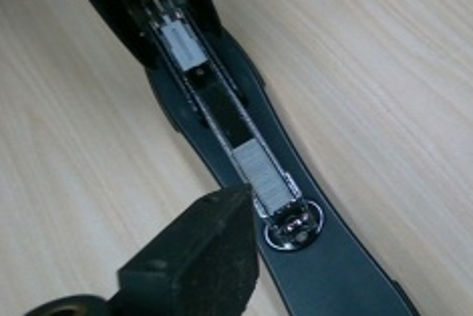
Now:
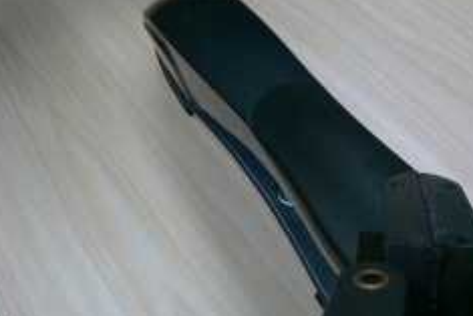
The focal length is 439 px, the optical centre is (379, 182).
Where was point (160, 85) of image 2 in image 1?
[147, 95]
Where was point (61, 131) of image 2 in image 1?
[41, 142]
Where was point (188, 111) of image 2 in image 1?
[175, 128]
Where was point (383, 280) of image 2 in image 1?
on the gripper
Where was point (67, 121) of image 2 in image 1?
[47, 130]
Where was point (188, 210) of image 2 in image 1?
hidden
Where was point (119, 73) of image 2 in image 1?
[104, 77]
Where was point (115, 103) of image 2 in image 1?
[99, 112]
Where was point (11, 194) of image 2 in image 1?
out of view
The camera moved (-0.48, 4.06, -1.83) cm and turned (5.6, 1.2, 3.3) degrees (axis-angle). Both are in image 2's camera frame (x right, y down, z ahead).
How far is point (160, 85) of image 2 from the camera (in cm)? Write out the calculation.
Same point in image 1: (147, 95)
Lens distortion: small
Without the rotation = (147, 95) rotated by (-5.6, -1.2, -3.3) degrees = (135, 152)
Shift in y = 152 - 85 = 67 px
Pixels from centre = 152 - 182 = -30 px
Depth = (focal length * move down - pixels from centre * move ahead) / shift = (439 * 4.06 - (-30) * (-1.83)) / 67 = (1782.34 - 54.9) / 67 = 1727.44 / 67 = 25.8 cm
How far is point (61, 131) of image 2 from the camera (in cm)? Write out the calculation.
Same point in image 1: (41, 142)
Lens distortion: small
Without the rotation = (41, 142) rotated by (-5.6, -1.2, -3.3) degrees = (26, 205)
Shift in y = 205 - 131 = 74 px
Pixels from centre = 205 - 182 = 23 px
Depth = (focal length * move down - pixels from centre * move ahead) / shift = (439 * 4.06 - 23 * (-1.83)) / 74 = (1782.34 - (-42.09)) / 74 = 1824.43 / 74 = 24.7 cm
